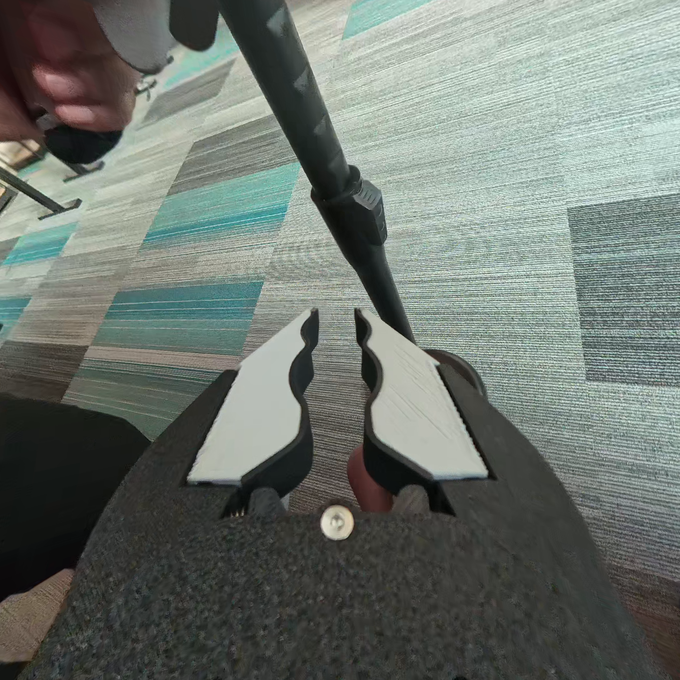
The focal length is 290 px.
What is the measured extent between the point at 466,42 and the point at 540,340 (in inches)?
51.86

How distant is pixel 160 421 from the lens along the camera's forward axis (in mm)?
980

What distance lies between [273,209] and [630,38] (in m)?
1.264

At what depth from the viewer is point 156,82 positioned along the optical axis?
8.753 feet

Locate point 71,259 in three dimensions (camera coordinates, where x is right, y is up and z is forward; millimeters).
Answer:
(-1717, 514, 1821)

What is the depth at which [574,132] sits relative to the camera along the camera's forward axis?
817mm

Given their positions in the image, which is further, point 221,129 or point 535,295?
point 221,129

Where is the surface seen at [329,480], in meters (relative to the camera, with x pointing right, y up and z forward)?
(-0.025, -0.344, 0.696)

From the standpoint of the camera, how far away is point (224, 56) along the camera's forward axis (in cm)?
223.1

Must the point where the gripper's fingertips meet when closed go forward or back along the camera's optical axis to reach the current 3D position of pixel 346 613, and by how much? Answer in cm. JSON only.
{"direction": "back", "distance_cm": 11.1}

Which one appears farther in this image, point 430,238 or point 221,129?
point 221,129

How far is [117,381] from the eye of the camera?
1.155 metres

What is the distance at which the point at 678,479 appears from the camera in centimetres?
48.4

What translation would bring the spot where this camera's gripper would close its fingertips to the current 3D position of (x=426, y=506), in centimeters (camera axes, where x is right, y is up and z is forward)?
(1.8, -4.8, -9.5)

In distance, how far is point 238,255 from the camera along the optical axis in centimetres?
118.1

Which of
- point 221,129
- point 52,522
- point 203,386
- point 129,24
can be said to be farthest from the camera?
point 221,129

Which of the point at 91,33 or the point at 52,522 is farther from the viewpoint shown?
the point at 52,522

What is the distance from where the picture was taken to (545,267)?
2.302ft

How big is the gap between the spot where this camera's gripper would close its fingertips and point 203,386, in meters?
0.956

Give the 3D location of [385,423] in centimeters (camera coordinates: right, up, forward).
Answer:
(1.2, -2.2, 7.6)

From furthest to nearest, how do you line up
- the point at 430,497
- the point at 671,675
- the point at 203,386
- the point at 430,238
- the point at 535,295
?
the point at 203,386, the point at 430,238, the point at 535,295, the point at 671,675, the point at 430,497

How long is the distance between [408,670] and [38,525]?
26.0 centimetres

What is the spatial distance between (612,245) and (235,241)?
4.075 feet

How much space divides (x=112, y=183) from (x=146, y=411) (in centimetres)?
198.4

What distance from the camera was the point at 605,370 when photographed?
578 mm

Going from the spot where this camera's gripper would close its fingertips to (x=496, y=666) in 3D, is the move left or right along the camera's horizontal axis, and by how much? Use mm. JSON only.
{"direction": "right", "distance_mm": 21}

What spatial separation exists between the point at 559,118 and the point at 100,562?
1274 mm
